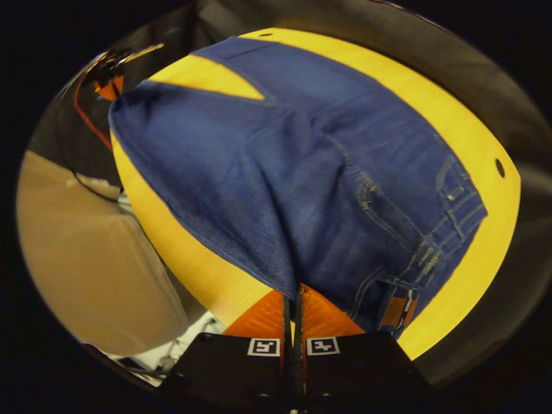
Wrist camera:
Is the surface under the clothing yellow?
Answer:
Yes, the surface under the clothing is yellow.
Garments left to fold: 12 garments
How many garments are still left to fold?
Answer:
12 garments
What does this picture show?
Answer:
A gripper with orange fingers is at the edge of a pair of blue denim pants lying on a yellow surface.
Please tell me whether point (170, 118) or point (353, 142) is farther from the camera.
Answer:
point (170, 118)
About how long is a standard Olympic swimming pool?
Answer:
50 metres
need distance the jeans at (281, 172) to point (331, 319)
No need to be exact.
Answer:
about 6 inches
